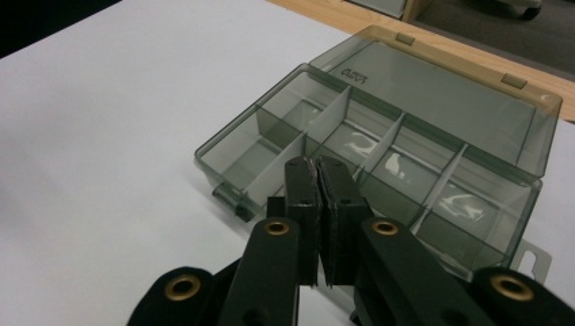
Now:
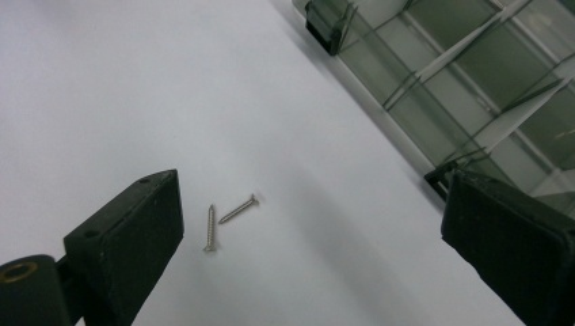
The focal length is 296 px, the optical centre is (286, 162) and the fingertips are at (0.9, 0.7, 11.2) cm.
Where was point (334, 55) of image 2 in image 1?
[247, 221]
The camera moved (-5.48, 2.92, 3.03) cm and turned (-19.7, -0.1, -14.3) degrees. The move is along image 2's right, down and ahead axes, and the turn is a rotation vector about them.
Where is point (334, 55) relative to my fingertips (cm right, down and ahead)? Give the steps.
Same point in image 1: (247, 221)
Lens distortion: small
Without the rotation = (247, 221) rotated by (19.7, 0.1, 14.3) degrees = (247, 108)
Parallax in x = 247 - 334 = -87 px
Pixels from centre = 247 - 286 = -39 px
Depth = (focal length · move right - pixels from centre · move ahead) / parallax = (296 · (-5.48) - (-39) · 3.03) / (-87) = (-1622.08 - (-118.17)) / (-87) = -1503.91 / (-87) = 17.3 cm
Right of the camera = (x - centre x) · depth / focal length = (334 - 286) · 17.3 / 296 = 2.8 cm
Down from the camera = (y - centre y) · depth / focal length = (55 - 162) · 17.3 / 296 = -6.3 cm
From the fingertips = (right, down, depth) - fingertips = (2.8, -6.3, 17.3) - (0.9, 0.7, 11.2) = (1.9, -7.0, 6.1) cm
Would the fingertips close on that exact spot? no
